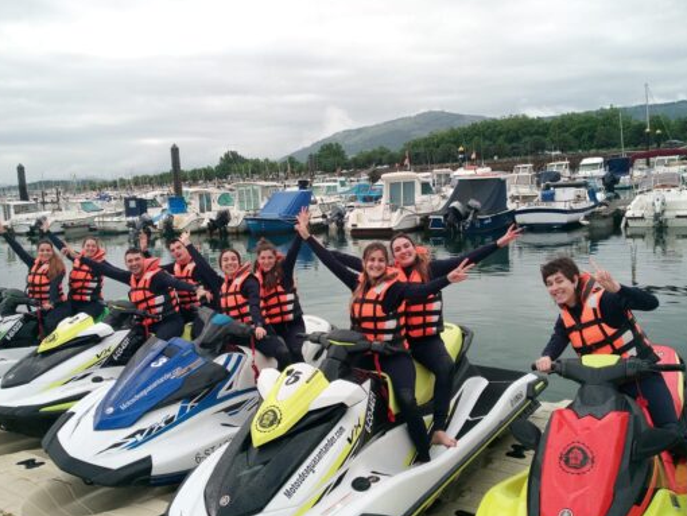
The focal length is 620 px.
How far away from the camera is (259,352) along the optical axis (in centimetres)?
508

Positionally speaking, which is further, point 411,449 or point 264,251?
point 264,251

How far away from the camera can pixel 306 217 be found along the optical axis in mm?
5851

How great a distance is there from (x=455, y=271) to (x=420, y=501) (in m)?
1.56

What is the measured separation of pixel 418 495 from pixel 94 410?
2346 millimetres

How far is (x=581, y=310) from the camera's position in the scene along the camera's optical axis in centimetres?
393

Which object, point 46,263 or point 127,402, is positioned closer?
point 127,402

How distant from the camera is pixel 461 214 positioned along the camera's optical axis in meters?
27.9

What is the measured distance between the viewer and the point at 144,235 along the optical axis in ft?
27.8

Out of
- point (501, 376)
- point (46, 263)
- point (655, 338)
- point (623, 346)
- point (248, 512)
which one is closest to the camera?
point (248, 512)

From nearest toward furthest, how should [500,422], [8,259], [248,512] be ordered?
[248,512] → [500,422] → [8,259]

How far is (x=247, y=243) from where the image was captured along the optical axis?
33.7 meters

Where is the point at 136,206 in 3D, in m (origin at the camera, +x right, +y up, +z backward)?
(-15.43, 3.82, -46.04)

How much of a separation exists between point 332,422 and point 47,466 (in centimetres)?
288

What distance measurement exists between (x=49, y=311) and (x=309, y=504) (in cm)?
494

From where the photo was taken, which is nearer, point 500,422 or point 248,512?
point 248,512

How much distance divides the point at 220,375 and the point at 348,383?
1.42 meters

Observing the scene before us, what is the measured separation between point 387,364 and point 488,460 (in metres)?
1.52

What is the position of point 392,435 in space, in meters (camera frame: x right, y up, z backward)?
(0.31, -1.11, -3.93)

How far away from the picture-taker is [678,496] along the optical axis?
3.00 metres

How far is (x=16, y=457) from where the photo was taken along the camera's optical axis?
17.4 ft

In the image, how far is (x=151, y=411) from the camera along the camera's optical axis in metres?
4.39

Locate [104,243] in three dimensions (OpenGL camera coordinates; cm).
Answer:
(-1511, 93, -3896)
